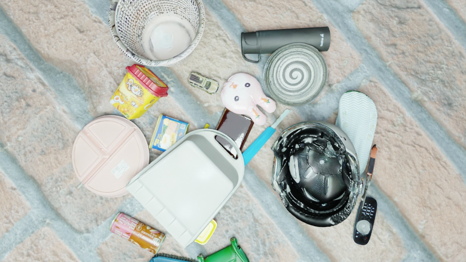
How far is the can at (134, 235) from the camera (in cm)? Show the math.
Edge pixels: (113, 220), (161, 245)
Real size ≈ 15.0 cm
Size in the image = sqrt((161 - 113)^2 + (245 - 220)^2) = 54 px
Focal length ≈ 330 px
Depth = focal length * real size / size in the image = 330 * 15.0 / 54 = 91.7 cm
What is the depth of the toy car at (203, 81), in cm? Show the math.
Edge pixels: (188, 76), (218, 89)
Real size ≈ 9.1 cm
Size in the image = sqrt((218 - 188)^2 + (89 - 76)^2) = 33 px
Depth = focal length * real size / size in the image = 330 * 9.1 / 33 = 91.0 cm
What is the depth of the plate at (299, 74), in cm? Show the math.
Edge pixels: (263, 74), (327, 74)
Real size ≈ 18.2 cm
Size in the image = 327 - 263 = 64 px
Depth = focal length * real size / size in the image = 330 * 18.2 / 64 = 93.8 cm
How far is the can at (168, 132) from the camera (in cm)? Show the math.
Edge pixels: (174, 118), (162, 151)
Real size ≈ 9.8 cm
Size in the image = sqrt((174 - 162)^2 + (151 - 118)^2) = 35 px
Depth = focal length * real size / size in the image = 330 * 9.8 / 35 = 92.4 cm
